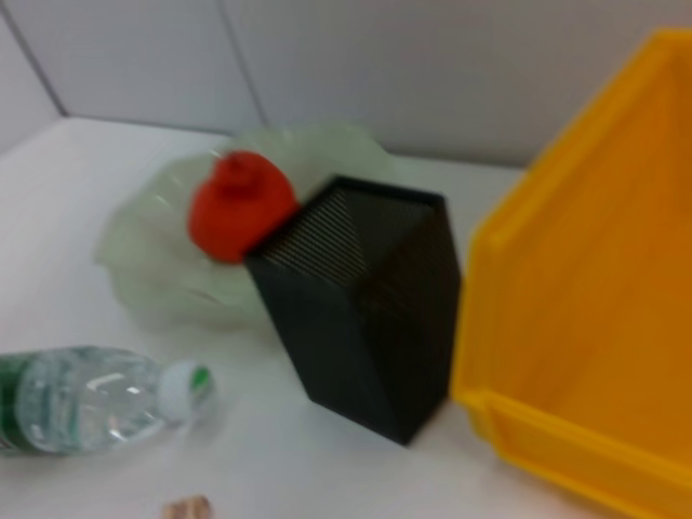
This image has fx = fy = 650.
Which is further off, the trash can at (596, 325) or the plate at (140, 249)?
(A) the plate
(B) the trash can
A
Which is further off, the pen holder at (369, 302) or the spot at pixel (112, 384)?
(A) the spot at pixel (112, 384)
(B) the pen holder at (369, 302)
A
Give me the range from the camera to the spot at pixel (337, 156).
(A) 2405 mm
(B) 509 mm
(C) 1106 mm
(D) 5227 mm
B
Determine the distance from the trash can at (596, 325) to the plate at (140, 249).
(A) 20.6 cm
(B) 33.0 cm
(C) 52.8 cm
B
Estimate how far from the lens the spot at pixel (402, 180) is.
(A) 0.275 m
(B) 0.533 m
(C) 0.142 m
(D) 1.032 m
B
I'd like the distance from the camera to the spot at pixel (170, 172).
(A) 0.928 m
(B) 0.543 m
B
